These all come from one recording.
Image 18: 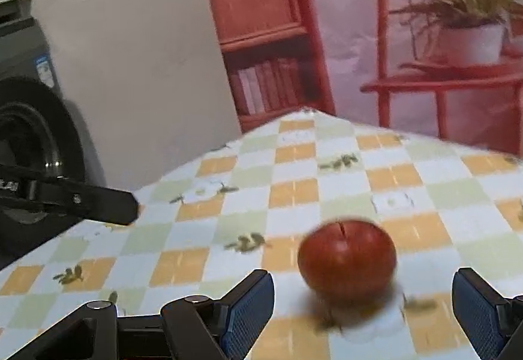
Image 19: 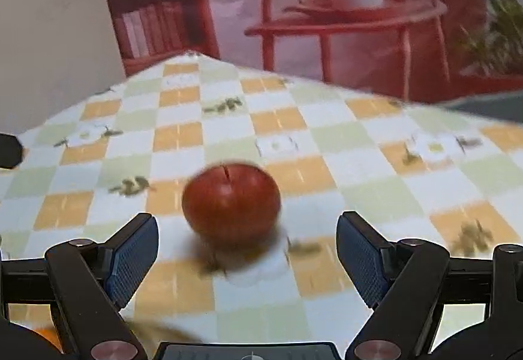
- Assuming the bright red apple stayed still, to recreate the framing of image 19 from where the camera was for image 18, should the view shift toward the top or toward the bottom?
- toward the bottom
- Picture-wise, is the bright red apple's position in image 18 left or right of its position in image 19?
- right
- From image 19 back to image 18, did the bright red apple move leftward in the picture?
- no
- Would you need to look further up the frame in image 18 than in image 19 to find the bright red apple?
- no
